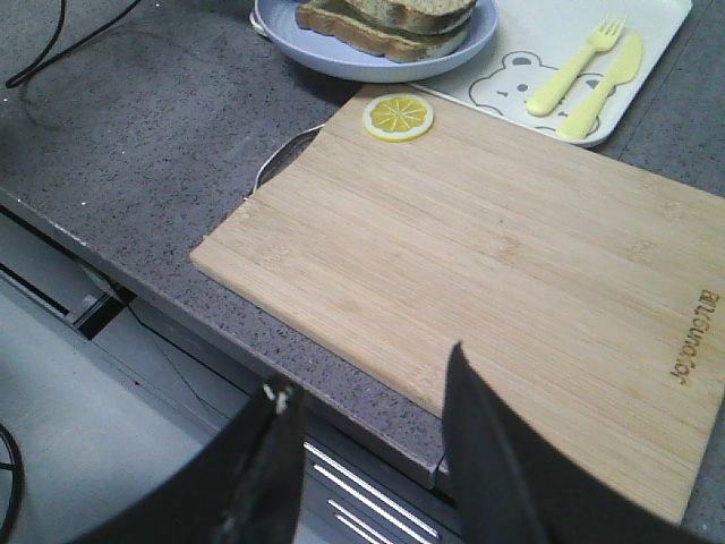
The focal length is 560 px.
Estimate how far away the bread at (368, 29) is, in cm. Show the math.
Physical size ≈ 15.7 cm
Edges: (296, 18), (459, 45)
Size in pixels = √((459 − 296)² + (45 − 18)²) = 165 px
Depth = focal length × physical size / size in pixels = 560 × 15.7 / 165 = 53.3 cm
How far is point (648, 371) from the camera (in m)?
0.320
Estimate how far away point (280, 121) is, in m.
0.496
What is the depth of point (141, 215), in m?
0.439
